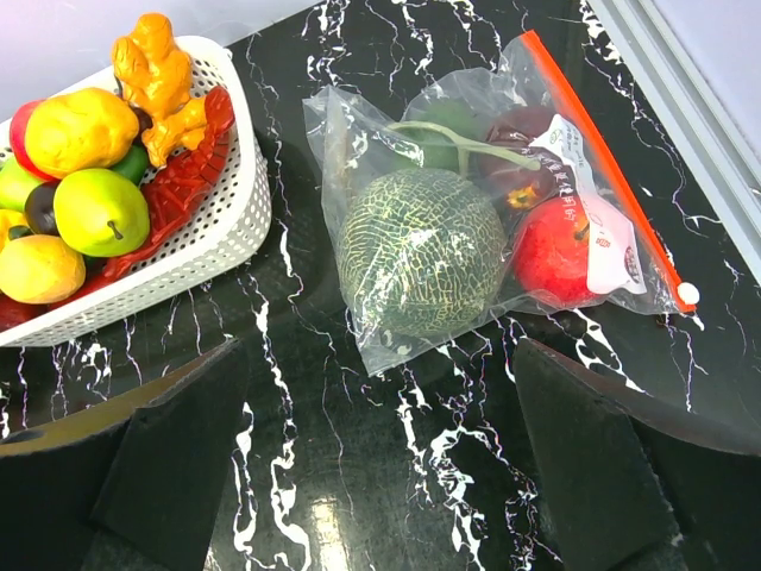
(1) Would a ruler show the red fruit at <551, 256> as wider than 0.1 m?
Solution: No.
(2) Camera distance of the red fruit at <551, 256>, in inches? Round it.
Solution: 12 in.
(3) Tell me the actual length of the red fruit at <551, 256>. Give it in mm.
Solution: 73 mm.
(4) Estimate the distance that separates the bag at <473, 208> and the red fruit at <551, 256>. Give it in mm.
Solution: 62 mm.
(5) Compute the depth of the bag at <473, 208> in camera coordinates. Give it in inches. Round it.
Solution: 12 in.
